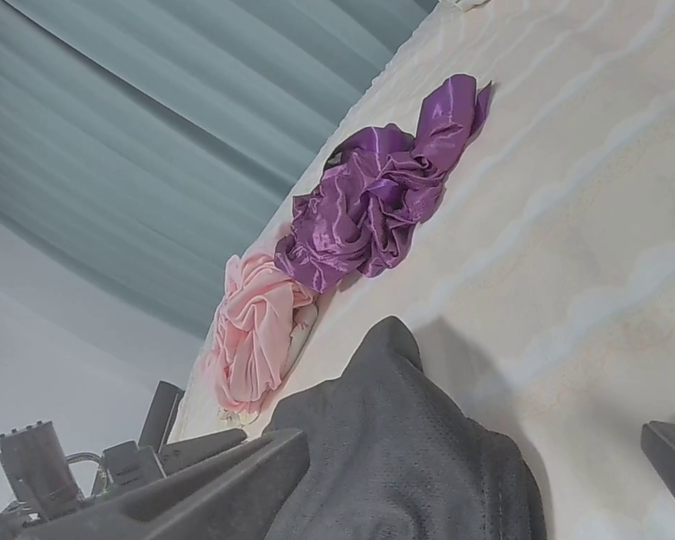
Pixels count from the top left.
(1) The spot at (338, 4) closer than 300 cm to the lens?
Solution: Yes.
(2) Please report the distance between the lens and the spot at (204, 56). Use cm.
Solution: 148 cm.
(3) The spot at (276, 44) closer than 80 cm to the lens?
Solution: No.
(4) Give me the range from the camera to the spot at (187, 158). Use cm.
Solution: 186 cm.
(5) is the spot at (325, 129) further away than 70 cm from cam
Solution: Yes.
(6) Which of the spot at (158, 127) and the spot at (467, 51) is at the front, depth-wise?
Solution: The spot at (467, 51).
